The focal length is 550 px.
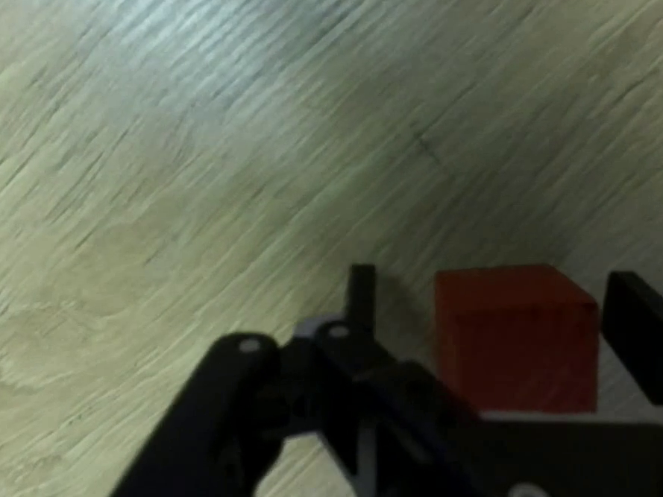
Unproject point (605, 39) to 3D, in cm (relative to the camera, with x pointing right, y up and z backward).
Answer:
(8.8, 6.8, -17.0)

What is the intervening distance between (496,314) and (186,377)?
0.11m

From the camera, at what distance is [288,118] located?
0.18m

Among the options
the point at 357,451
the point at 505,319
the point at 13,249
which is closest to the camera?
the point at 357,451

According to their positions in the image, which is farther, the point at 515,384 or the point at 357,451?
the point at 515,384

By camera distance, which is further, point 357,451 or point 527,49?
point 527,49

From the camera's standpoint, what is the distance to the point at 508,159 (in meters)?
0.18

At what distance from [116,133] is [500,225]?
0.13 m

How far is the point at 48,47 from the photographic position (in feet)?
0.57

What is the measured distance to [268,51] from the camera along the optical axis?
0.17 meters

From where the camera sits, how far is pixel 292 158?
0.18 metres

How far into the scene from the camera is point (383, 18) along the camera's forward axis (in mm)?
170

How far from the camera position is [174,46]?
0.17 m

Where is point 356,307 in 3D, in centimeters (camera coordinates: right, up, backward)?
(0.7, -1.5, -13.8)

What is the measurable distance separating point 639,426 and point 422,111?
0.383ft

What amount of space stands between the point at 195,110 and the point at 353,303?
8.5 cm

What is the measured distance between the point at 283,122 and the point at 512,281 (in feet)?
0.29

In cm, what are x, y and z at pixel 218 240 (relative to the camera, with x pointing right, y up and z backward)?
(-3.8, 0.3, -18.8)

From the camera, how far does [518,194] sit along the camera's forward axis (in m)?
0.18

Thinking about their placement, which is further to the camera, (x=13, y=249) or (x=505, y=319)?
(x=13, y=249)

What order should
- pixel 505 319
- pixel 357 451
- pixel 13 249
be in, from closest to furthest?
pixel 357 451, pixel 505 319, pixel 13 249

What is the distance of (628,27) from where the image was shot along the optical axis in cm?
16.9

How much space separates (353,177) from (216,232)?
0.05 m
